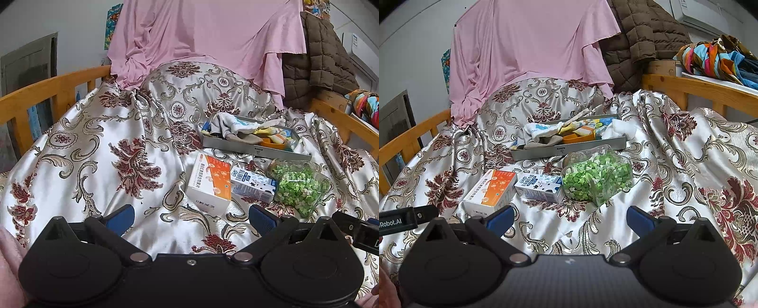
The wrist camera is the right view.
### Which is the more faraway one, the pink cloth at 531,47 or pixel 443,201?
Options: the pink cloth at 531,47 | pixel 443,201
the pink cloth at 531,47

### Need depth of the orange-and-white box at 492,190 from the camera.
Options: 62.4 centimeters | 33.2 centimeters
33.2 centimeters

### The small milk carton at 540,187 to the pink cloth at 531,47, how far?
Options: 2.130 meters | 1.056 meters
1.056 meters

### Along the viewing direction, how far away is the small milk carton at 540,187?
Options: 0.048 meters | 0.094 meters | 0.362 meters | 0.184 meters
0.362 meters

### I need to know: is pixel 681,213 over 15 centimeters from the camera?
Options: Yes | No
Yes

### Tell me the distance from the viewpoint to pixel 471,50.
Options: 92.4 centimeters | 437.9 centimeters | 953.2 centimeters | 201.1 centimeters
92.4 centimeters

